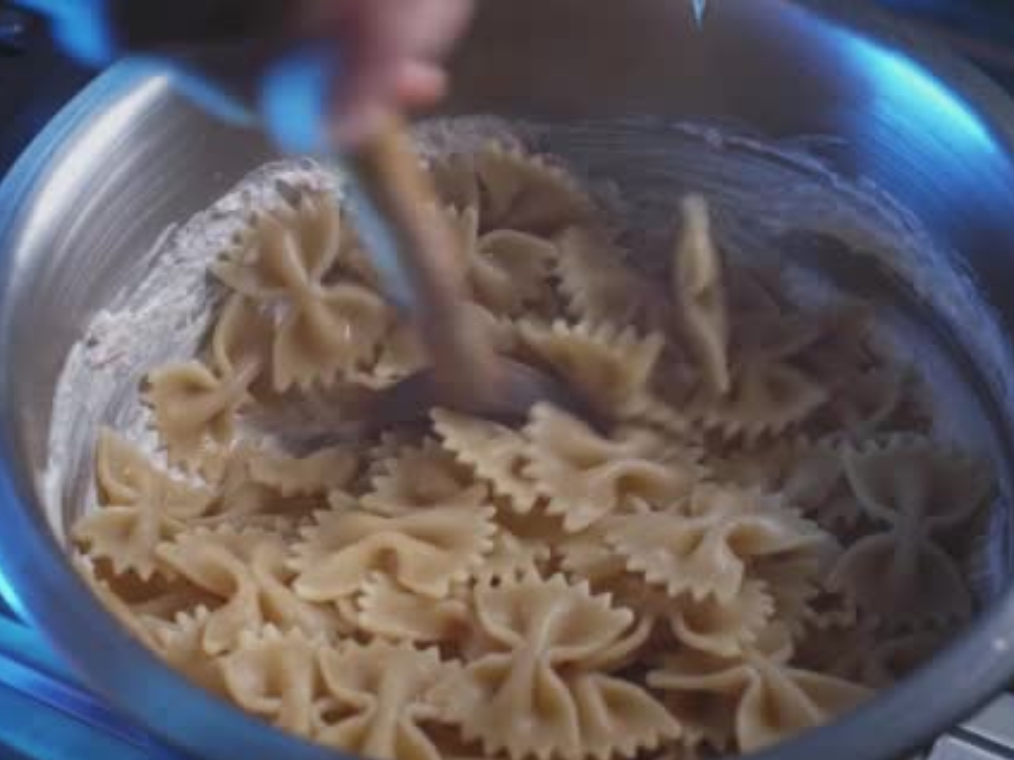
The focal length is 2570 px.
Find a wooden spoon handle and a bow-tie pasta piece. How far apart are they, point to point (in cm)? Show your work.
Wooden spoon handle: pixel (424, 266), depth ≈ 49.8 cm
Bow-tie pasta piece: pixel (553, 677), depth ≈ 52.6 cm
Gap in the image plane ≈ 8.7 cm
Depth gap = 52.6 - 49.8 = 2.8 cm
Straight-line distance = √(gap in the image plane² + depth gap²) = √(8.7² + 2.8²) = 9.1 cm
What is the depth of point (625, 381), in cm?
58.4
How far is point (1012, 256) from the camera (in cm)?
53.0
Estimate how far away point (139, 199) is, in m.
0.55
